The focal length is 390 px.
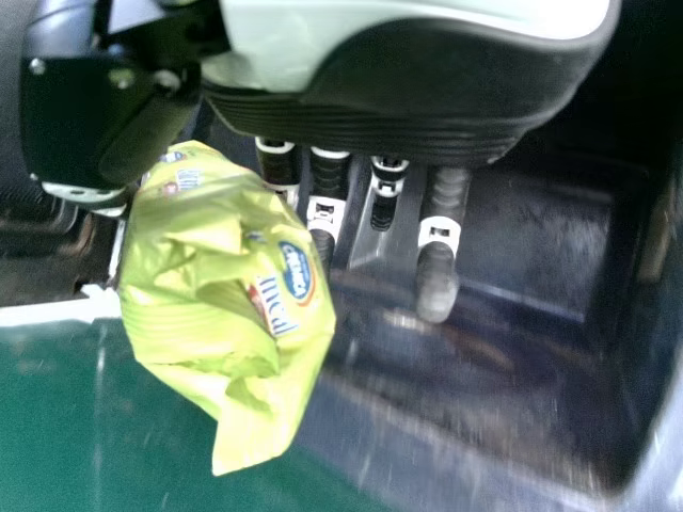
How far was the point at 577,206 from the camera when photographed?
0.367 meters

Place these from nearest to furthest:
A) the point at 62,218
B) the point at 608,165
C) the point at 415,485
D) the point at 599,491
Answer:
the point at 599,491 < the point at 415,485 < the point at 62,218 < the point at 608,165

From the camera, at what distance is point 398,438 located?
0.131 meters

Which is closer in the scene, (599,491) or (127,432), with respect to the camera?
(599,491)

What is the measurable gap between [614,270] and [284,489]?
14.01 inches

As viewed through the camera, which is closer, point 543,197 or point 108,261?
point 108,261

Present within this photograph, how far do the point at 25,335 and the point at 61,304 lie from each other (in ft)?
0.128

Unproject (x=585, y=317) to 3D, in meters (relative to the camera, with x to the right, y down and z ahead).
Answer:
(0.232, 0.087, 0.350)

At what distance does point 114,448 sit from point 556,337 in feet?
1.223

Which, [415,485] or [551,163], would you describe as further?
[551,163]

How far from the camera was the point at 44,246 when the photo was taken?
0.626 feet

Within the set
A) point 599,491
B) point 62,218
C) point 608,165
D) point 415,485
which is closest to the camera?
point 599,491

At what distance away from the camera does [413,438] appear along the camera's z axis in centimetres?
12.8

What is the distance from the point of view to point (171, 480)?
12.1cm

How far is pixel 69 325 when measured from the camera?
0.197 meters

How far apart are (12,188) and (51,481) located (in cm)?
16.8

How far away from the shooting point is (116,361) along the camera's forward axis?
0.184 m

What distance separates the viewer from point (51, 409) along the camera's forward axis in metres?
0.128

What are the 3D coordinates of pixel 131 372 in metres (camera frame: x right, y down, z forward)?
(-0.121, 0.076, 0.180)

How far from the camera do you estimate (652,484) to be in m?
0.079

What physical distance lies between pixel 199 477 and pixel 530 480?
4.84 inches

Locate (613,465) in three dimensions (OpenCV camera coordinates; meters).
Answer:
(0.094, 0.086, 0.107)

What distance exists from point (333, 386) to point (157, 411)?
0.088 metres
